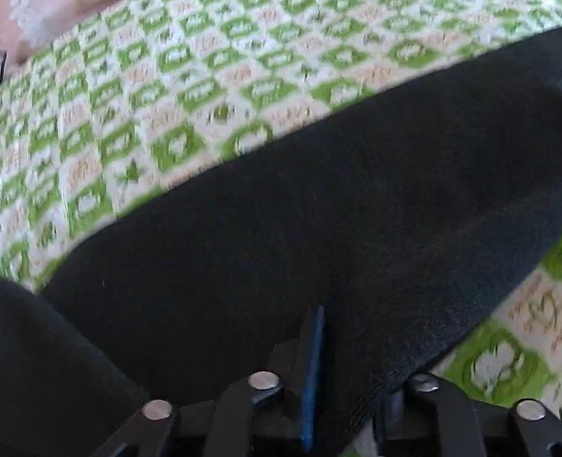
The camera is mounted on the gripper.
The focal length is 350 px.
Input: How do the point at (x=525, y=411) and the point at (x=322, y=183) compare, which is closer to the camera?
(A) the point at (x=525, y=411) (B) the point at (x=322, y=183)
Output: (A)
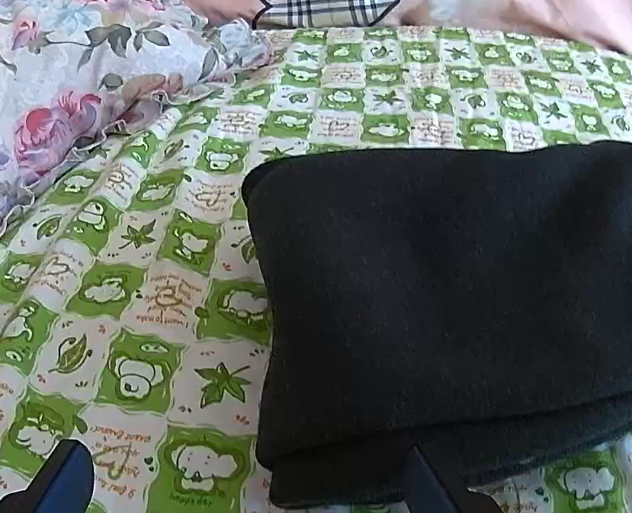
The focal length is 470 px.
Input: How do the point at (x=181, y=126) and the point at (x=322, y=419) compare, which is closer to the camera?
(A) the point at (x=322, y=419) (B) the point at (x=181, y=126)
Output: (A)
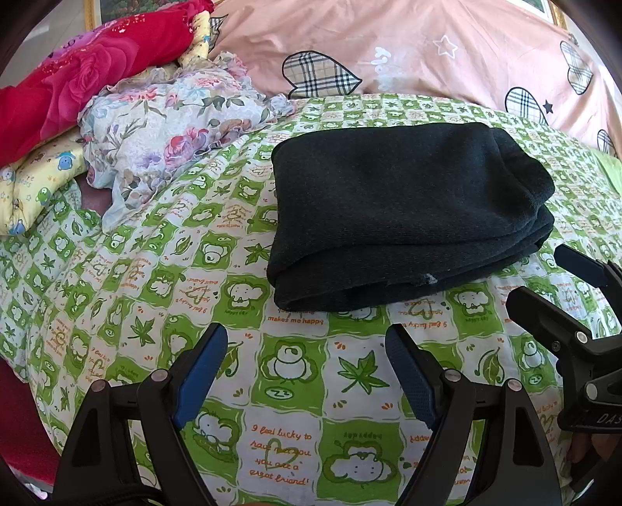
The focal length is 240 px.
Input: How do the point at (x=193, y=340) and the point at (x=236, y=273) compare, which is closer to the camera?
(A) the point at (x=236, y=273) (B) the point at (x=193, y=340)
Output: (B)
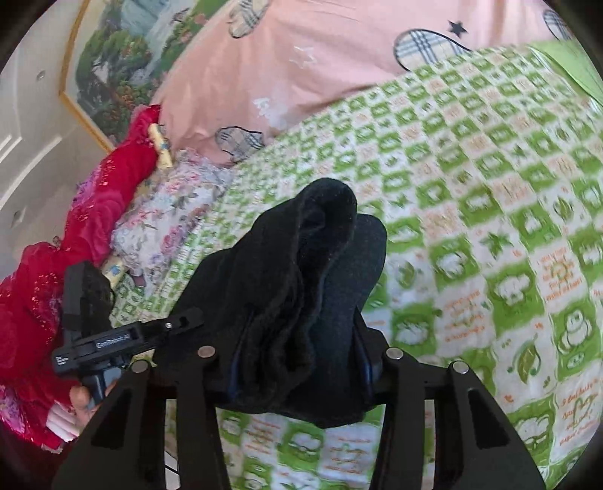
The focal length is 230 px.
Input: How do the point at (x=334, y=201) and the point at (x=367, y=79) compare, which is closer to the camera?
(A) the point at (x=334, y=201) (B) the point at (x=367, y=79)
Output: (A)
